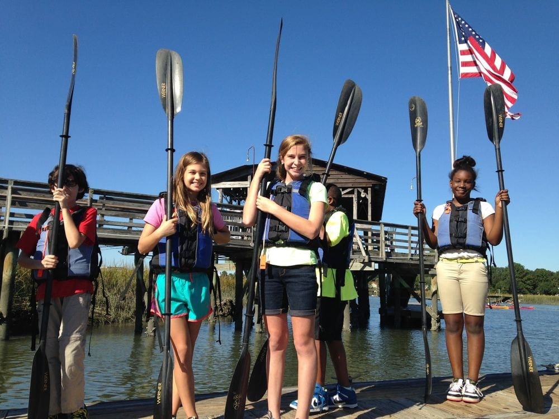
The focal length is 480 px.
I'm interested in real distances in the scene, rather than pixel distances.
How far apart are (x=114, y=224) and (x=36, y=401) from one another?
9.99m

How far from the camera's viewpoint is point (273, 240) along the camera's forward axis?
2.76 meters

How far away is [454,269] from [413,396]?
3.40ft

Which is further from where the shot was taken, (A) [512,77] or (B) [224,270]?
(B) [224,270]

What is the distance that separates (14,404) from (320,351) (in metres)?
4.18

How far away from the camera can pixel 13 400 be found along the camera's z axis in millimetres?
5863

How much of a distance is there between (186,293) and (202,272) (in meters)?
0.16

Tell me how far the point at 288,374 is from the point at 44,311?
5.91 m

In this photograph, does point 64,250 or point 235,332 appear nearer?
point 64,250

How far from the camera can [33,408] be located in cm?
264

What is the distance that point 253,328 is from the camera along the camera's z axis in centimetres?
1588

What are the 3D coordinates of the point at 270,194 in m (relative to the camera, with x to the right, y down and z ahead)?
(-0.06, -0.09, 2.94)

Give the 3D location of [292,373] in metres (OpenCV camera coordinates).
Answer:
(0.22, 2.79, 8.12)

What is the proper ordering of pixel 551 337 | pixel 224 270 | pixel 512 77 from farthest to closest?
pixel 224 270, pixel 551 337, pixel 512 77

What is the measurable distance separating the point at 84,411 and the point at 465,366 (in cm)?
838

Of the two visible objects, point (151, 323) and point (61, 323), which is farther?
point (151, 323)

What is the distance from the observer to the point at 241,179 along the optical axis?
20.1 m

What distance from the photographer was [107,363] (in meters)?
8.73

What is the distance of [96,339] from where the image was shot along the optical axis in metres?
11.9

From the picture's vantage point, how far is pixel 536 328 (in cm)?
2156

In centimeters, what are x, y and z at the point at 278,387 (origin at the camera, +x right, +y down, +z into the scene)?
(0, 99, 265)

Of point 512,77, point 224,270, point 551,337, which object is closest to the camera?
point 512,77

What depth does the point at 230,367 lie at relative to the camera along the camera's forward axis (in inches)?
339
